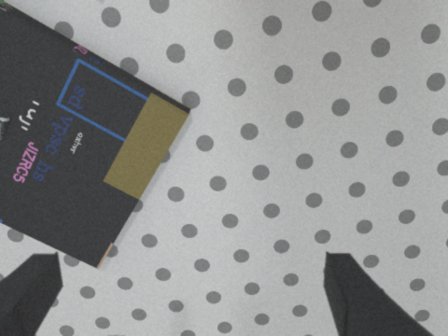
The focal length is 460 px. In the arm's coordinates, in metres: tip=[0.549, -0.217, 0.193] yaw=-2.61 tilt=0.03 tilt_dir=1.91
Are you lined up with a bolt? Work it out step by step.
Bolt: pixel (3, 120)
Going straight down, the gripper lands at: (219, 86)
Error right in the picture ≈ -0.135 m
Error up in the picture ≈ -0.016 m
Picture right, in the arm's axes = (cos(yaw), sin(yaw)) = (cos(-2.61), sin(-2.61)) = (-0.862, -0.507)
Picture up, in the arm's axes = (-sin(yaw), cos(yaw)) = (0.507, -0.862)
Move = error right × picture right + error up × picture up = -0.135 × (-0.862, -0.507) + (-0.016) × (0.507, -0.862) = (0.108, 0.082) m
New position = tip + move = (0.549, -0.217) + (0.108, 0.082) = (0.657, -0.135) m
Length of the move = √(0.108² + 0.082²) = 0.136 m
Lined up (within 0.02 m)? 0.136 ≥ 0.02, so no
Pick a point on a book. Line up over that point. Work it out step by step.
Book: pixel (52, 132)
Going straight down, the gripper lands at: (219, 86)
Error right in the picture ≈ -0.108 m
Error up in the picture ≈ -0.026 m
Picture right, in the arm's axes = (cos(yaw), sin(yaw)) = (cos(-2.61), sin(-2.61)) = (-0.862, -0.507)
Picture up, in the arm's axes = (-sin(yaw), cos(yaw)) = (0.507, -0.862)
Move = error right × picture right + error up × picture up = -0.108 × (-0.862, -0.507) + (-0.026) × (0.507, -0.862) = (0.080, 0.077) m
New position = tip + move = (0.549, -0.217) + (0.080, 0.077) = (0.629, -0.140) m
Length of the move = √(0.080² + 0.077²) = 0.111 m
Already lined up (within 0.02 m)? 0.111 ≥ 0.02, so no
